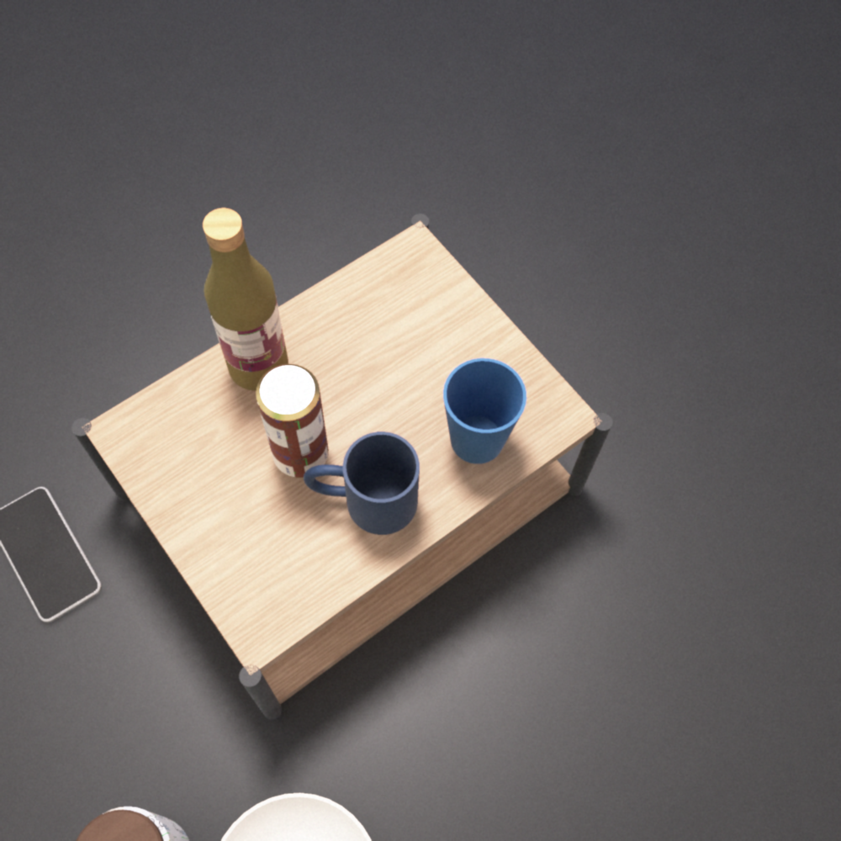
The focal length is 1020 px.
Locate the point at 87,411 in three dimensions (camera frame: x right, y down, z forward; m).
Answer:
(-0.385, -0.010, 1.177)

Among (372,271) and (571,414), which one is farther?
(372,271)

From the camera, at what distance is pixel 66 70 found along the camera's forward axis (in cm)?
139.5

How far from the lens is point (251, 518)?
37.03 inches

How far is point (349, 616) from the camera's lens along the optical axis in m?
1.06

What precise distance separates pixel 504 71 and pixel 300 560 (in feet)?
2.66

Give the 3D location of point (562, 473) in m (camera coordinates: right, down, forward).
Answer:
(0.158, 0.060, 1.139)

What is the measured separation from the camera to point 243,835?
0.96m

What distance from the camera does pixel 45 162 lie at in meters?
1.33

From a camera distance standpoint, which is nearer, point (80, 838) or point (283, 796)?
point (80, 838)

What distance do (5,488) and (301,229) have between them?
1.548 ft

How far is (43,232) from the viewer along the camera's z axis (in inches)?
50.44

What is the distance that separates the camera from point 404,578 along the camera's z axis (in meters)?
1.08

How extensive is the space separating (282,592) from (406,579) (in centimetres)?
20.4

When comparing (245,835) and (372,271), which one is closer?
(245,835)

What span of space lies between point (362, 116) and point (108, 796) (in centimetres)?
89.2

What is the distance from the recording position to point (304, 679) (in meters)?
1.04
